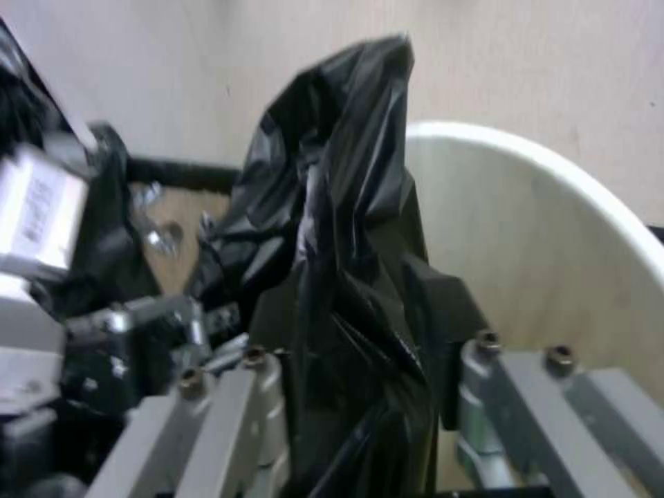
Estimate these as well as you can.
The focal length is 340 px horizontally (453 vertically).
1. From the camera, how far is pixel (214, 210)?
0.613 m
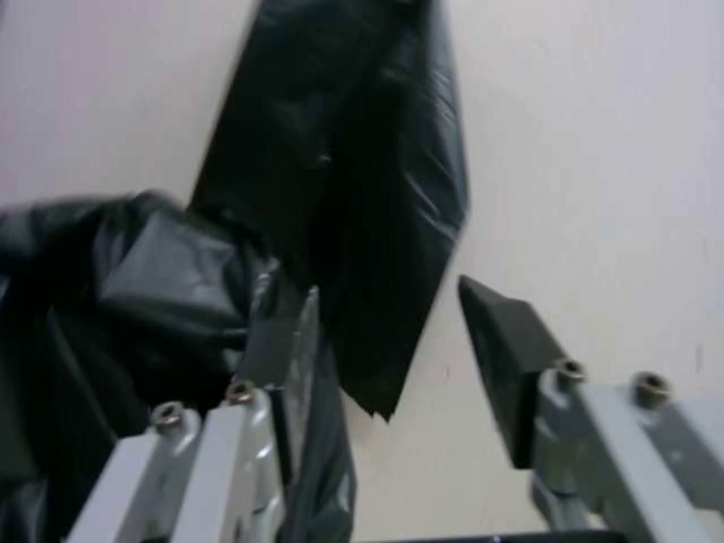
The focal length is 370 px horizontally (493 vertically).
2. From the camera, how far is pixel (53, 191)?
0.563 m
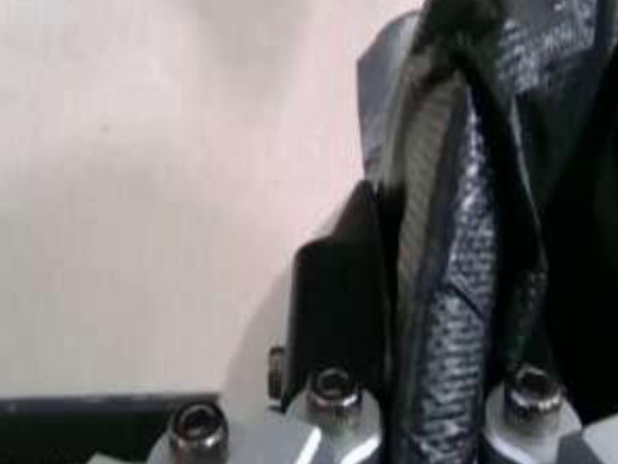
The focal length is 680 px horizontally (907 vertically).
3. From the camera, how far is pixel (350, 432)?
0.101 m
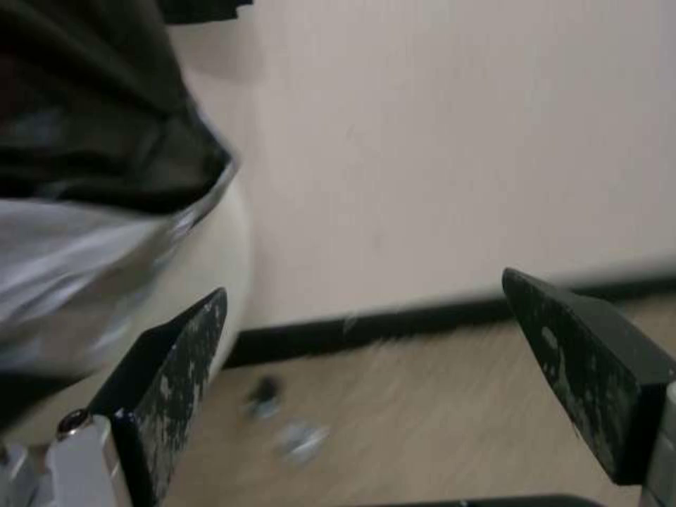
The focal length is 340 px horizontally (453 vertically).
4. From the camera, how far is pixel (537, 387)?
0.414 m
